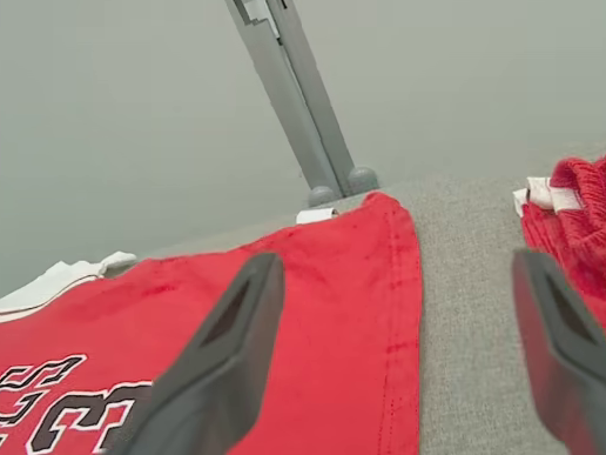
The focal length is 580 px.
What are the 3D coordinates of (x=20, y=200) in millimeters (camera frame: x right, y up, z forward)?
(-383, 37, 843)

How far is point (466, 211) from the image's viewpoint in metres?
0.364

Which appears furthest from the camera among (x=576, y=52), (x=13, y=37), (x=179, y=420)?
(x=13, y=37)

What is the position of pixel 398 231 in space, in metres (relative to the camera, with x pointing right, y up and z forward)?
(0.059, -0.002, 0.350)

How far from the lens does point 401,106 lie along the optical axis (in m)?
0.731

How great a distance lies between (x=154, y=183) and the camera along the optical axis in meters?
0.807

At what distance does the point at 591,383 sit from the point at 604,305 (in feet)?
0.552

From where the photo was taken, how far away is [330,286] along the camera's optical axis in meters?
0.338

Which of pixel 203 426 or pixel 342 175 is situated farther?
pixel 342 175

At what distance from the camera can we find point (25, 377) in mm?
389

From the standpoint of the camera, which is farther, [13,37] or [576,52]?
[13,37]

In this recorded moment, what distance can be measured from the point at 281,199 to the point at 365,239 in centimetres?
45.6

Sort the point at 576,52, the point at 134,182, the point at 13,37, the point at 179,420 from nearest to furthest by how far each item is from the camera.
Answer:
the point at 179,420, the point at 576,52, the point at 13,37, the point at 134,182

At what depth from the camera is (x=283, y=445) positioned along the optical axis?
25.6cm

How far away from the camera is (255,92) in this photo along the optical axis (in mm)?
729

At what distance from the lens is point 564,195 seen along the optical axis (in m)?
0.297

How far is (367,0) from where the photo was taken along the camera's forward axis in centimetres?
67.0

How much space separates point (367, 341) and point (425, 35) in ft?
1.643

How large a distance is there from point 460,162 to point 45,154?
548 mm

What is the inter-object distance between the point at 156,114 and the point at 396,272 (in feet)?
1.705

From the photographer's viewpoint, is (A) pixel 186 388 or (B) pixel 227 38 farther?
(B) pixel 227 38

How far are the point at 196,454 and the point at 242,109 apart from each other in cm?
69.4

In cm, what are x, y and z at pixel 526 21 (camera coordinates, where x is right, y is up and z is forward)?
(26.5, 24.5, 65.7)
